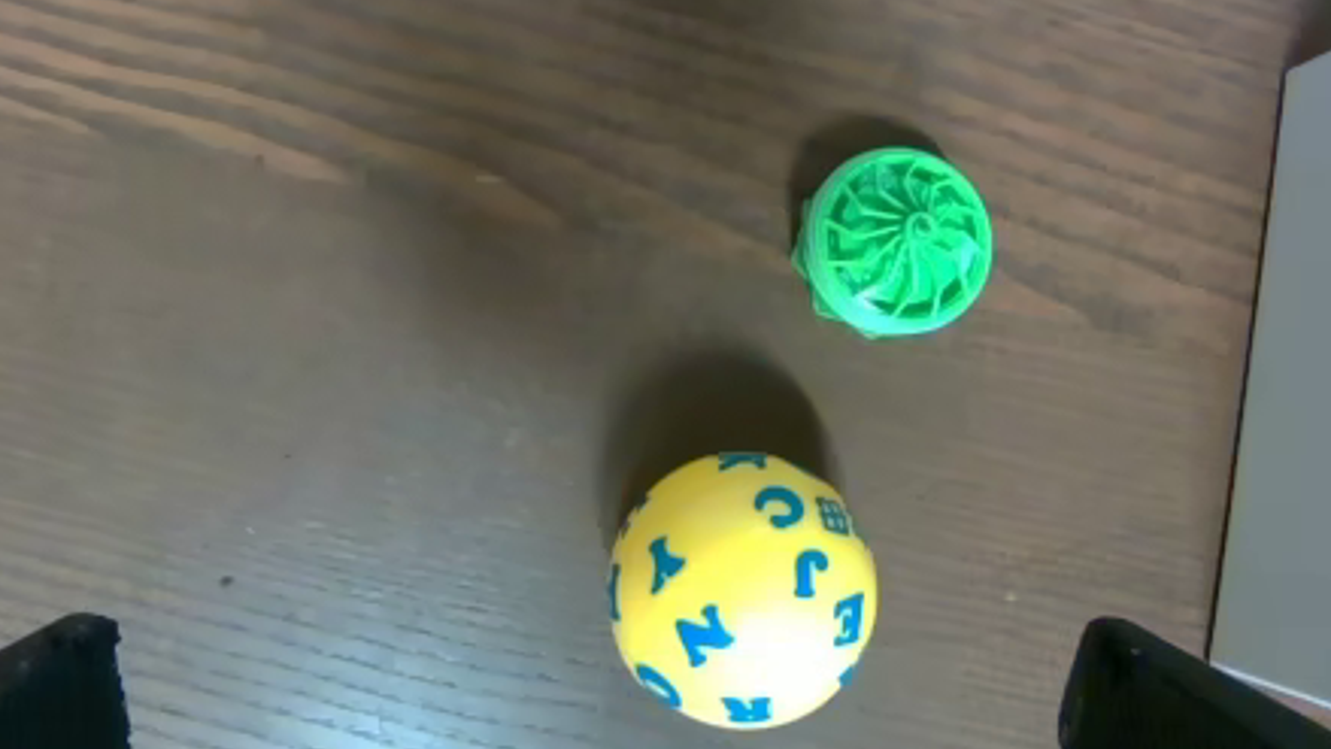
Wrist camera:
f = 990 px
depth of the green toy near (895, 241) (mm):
263
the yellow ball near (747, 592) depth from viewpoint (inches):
9
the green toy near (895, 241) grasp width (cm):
5
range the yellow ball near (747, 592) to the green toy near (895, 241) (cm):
11
